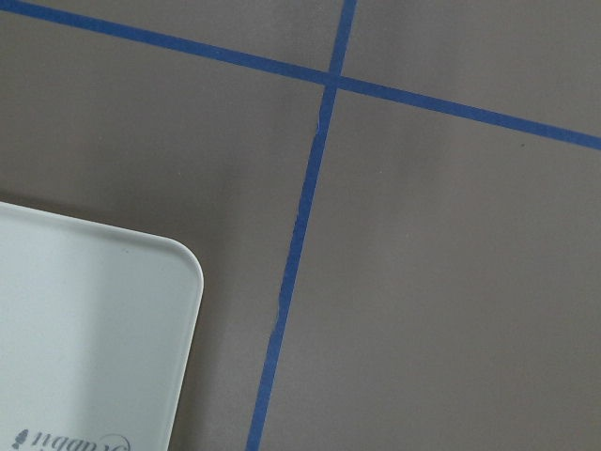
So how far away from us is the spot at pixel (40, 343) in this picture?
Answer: Roughly 33.4 centimetres.
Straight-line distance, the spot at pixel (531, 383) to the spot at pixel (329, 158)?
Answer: Roughly 25.3 centimetres.
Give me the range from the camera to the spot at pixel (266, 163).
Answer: Roughly 34.5 centimetres.
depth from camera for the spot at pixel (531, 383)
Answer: Roughly 36.1 centimetres.
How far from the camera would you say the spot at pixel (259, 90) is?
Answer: Roughly 34.3 centimetres.
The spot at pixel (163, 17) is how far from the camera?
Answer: Roughly 33.8 centimetres.
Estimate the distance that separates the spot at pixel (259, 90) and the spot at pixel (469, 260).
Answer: Roughly 21.9 centimetres.
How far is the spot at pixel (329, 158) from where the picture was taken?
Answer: Roughly 34.8 centimetres.
